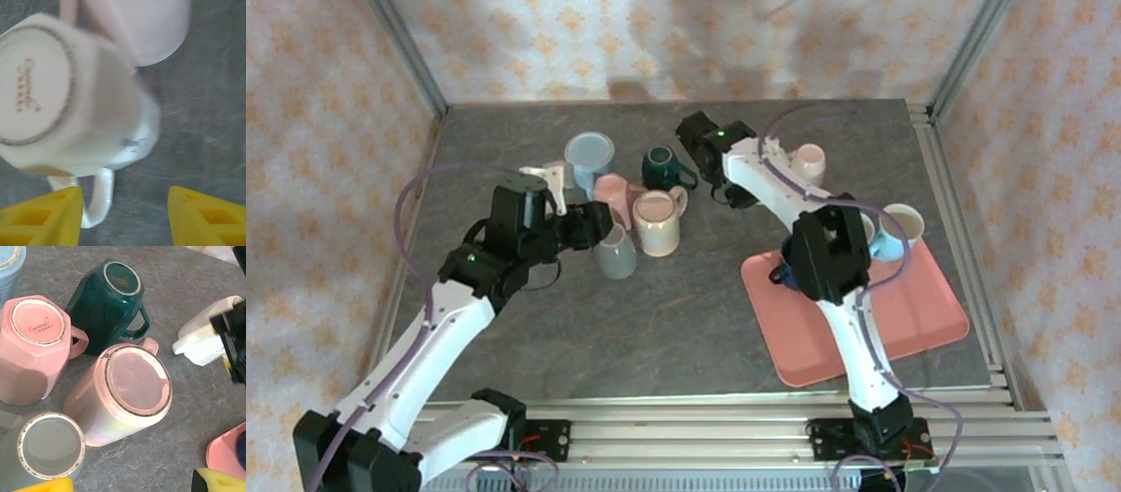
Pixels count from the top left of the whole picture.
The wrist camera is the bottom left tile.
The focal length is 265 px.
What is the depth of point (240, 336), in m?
0.295
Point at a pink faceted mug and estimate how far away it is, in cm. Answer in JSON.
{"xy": [28, 344], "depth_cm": 21.7}
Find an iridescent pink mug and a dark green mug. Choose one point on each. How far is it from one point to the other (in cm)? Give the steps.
Iridescent pink mug: pixel (125, 391), depth ~ 23.7 cm
Dark green mug: pixel (112, 297), depth ~ 28.4 cm
Difference in the image plane ~ 10.1 cm
Depth difference = 28.4 - 23.7 = 4.7 cm
Straight-line distance = sqrt(difference in the image plane**2 + depth difference**2) = sqrt(10.1**2 + 4.7**2) = 11.1 cm
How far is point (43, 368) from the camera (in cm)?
23.5
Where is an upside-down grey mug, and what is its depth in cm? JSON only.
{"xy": [45, 448], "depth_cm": 20.1}
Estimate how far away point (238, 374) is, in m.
0.320
